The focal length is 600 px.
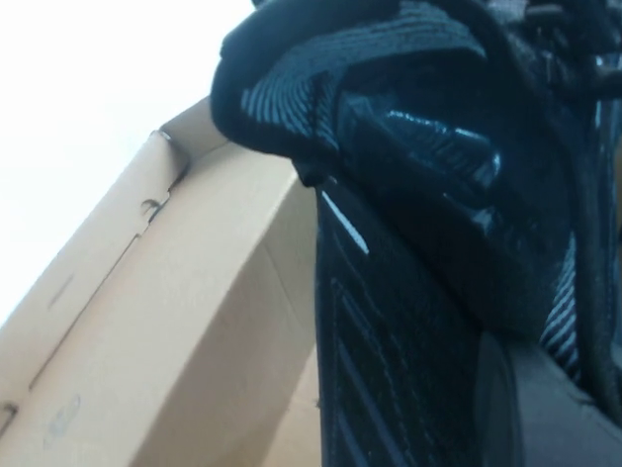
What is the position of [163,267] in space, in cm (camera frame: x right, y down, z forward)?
(-9.7, 2.3, 39.4)

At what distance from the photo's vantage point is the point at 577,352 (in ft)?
0.315

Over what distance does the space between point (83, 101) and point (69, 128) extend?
0.078ft

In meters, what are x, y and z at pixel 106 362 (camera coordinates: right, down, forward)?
(-0.118, 0.075, 0.346)

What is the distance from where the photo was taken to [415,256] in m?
0.119

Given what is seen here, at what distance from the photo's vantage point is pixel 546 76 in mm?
106

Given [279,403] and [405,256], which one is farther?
[279,403]

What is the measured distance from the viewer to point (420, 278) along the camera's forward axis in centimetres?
11.9

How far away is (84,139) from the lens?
46.4cm

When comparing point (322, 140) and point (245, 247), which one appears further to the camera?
point (245, 247)

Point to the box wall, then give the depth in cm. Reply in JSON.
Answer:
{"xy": [191, 291], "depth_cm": 33.1}

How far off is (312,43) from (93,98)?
402 mm

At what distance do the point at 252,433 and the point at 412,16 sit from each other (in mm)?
291

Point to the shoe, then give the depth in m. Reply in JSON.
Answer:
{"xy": [419, 142], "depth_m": 0.117}

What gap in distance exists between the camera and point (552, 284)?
0.109 meters

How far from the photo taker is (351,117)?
4.62 inches

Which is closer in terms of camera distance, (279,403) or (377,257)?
(377,257)

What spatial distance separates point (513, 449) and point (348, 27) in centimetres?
7.2

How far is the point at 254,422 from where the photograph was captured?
0.347 meters
